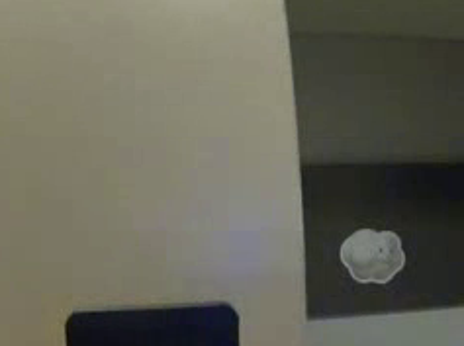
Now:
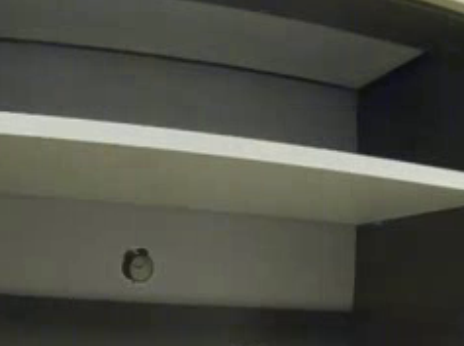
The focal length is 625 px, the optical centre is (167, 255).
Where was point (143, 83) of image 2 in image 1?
out of view
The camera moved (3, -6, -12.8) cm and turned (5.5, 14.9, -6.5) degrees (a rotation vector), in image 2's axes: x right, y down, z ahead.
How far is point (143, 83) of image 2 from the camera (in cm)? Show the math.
In image 1: out of view, so can't triangulate
Depth ≈ 62.4 cm
